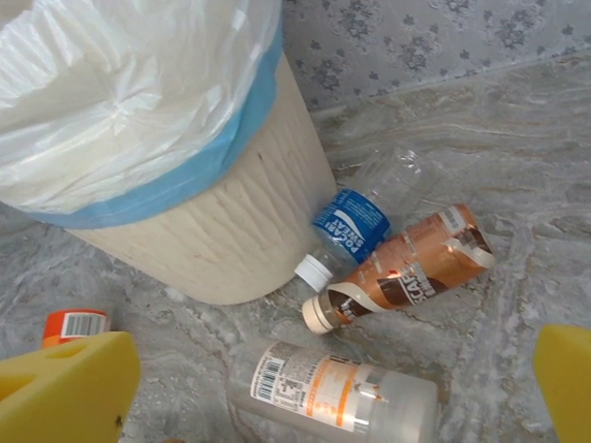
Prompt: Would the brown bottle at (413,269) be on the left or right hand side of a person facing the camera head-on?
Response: left

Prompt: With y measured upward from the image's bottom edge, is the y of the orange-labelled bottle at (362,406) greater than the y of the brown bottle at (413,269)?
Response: no

